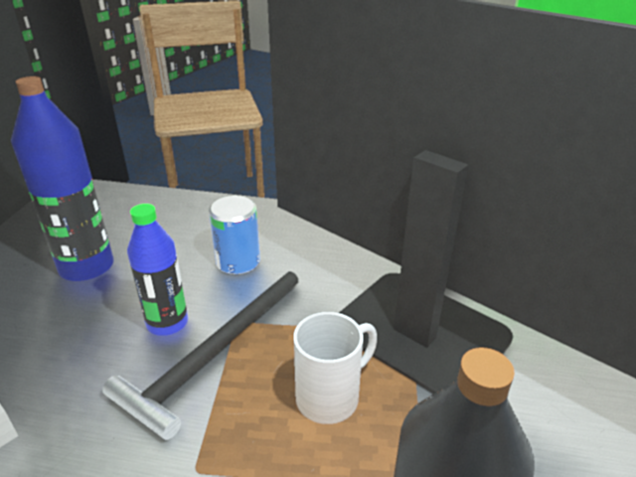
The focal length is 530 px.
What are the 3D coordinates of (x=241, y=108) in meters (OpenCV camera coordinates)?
(-0.333, -0.568, 2.324)

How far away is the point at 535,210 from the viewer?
0.555 m

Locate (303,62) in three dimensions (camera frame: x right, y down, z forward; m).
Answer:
(-0.018, -0.225, 0.677)

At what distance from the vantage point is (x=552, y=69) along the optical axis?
48.3 cm

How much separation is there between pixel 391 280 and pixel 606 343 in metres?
0.338

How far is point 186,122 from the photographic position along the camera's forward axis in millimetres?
2196

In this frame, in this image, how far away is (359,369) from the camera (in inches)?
24.18

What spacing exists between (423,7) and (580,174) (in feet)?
0.750

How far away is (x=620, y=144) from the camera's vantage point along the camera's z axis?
47.2 centimetres

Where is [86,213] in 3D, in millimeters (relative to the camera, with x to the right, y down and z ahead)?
(-349, -38, 805)

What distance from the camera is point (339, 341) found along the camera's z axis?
65.7 centimetres

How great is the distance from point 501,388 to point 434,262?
0.355 m

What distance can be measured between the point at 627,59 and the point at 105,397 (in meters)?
0.671

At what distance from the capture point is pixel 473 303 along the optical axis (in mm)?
812

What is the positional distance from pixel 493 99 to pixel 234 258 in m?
0.473

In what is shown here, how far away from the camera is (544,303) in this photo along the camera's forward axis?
59.9 cm

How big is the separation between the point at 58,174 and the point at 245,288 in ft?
1.039

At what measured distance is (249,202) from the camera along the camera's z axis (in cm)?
84.3
